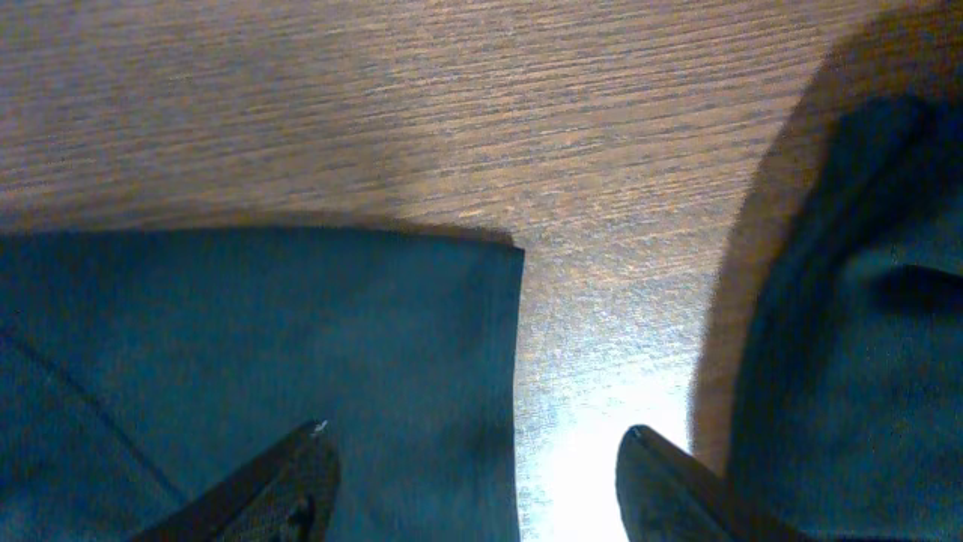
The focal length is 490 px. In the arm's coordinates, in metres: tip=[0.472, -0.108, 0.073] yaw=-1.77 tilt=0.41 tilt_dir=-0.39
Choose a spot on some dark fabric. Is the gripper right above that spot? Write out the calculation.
Dark fabric: at (221, 336)
Going straight down, the gripper lands at: (458, 361)
Gap right in the picture ~ -0.082 m
Gap up in the picture ~ 0.010 m
Picture right, in the arm's axes = (cos(yaw), sin(yaw)) = (cos(-1.77), sin(-1.77)) = (-0.198, -0.980)
Picture up, in the arm's axes = (-sin(yaw), cos(yaw)) = (0.980, -0.198)
Move = gap right * picture right + gap up * picture up = -0.082 * (-0.198, -0.980) + 0.010 * (0.980, -0.198) = (0.026, 0.078) m
New position = tip + move = (0.472, -0.108) + (0.026, 0.078) = (0.498, -0.030) m
Length of the move = sqrt(0.026**2 + 0.078**2) = 0.082 m
Lined up (within 0.02 m)? 0.082 >= 0.02, so no
